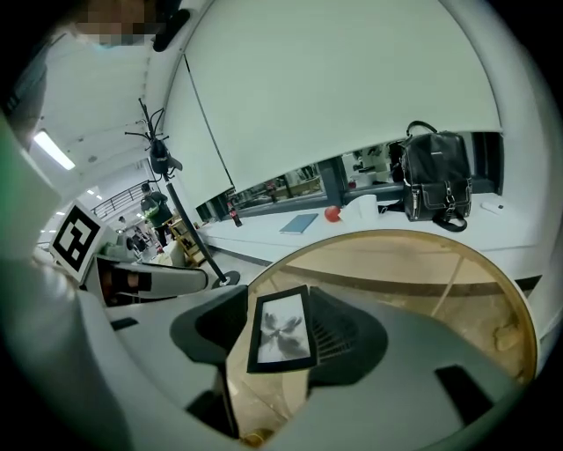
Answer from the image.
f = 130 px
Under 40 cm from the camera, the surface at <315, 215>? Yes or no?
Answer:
no
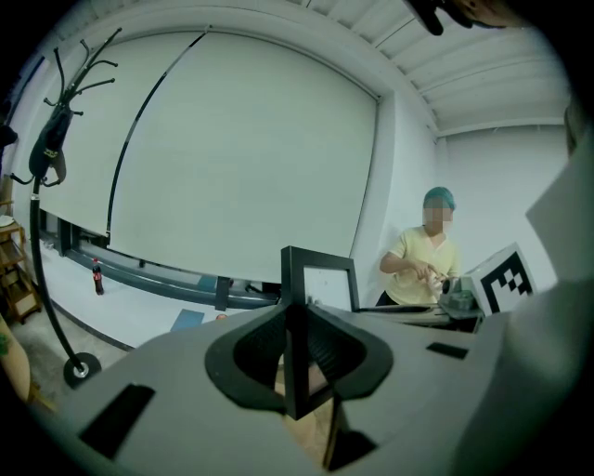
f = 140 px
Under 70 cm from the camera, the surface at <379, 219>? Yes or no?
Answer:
no
